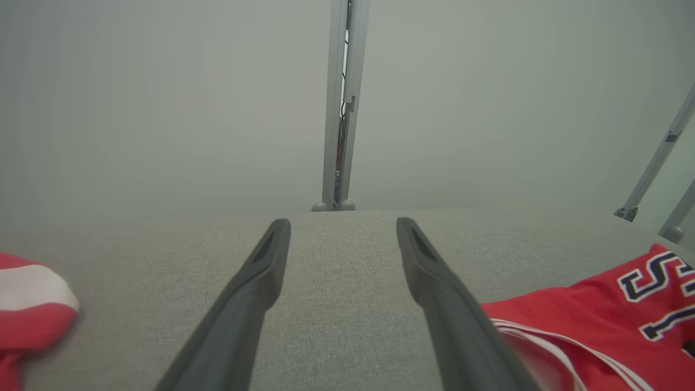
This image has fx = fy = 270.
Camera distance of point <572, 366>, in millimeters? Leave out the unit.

170

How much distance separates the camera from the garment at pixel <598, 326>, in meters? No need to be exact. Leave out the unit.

0.20

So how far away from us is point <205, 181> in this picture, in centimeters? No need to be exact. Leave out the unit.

61

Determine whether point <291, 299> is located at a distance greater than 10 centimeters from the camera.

Yes

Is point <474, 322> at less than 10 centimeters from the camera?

Yes

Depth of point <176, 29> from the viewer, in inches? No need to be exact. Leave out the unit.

19

